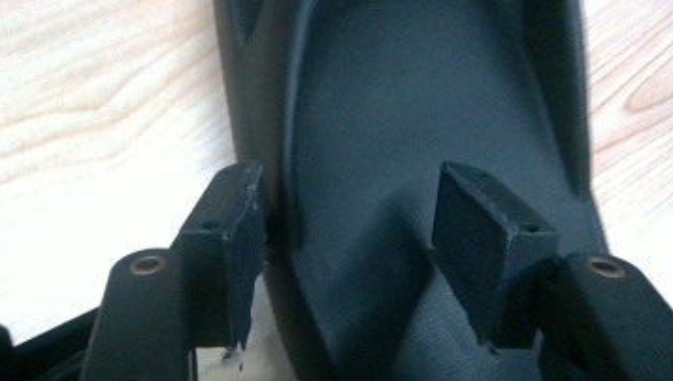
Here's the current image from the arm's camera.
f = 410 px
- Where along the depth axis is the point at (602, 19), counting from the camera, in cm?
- Its depth is about 18.4 centimeters.
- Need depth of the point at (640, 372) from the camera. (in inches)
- 2.0 inches, roughly.
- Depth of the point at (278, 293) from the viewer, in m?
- 0.113 meters or so.
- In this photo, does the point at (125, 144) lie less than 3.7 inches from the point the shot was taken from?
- no
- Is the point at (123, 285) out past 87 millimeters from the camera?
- no
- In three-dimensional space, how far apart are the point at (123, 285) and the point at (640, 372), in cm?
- Looks like 7.0 centimeters.
